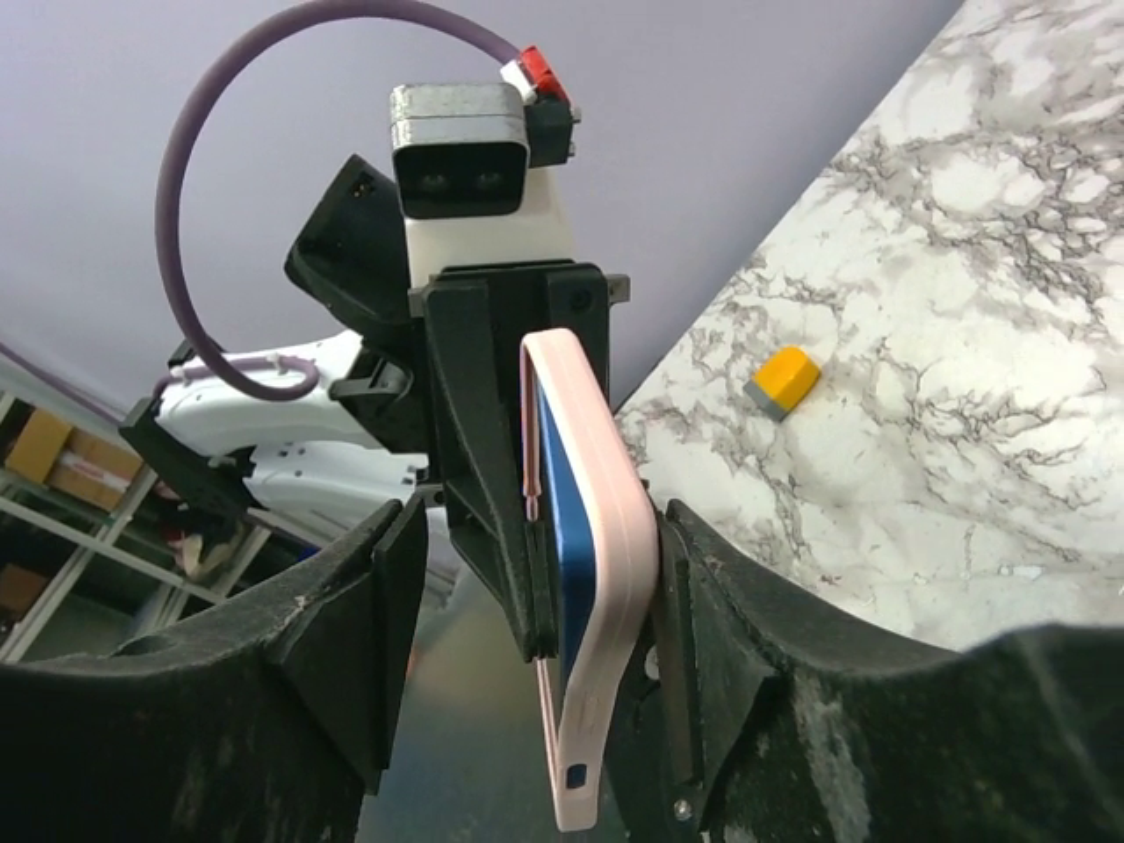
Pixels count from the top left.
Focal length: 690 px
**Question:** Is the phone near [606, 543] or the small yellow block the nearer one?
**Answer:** the phone

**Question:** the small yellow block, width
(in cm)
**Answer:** ~5.1 cm

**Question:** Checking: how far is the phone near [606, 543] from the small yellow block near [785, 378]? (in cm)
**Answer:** ~44.1 cm

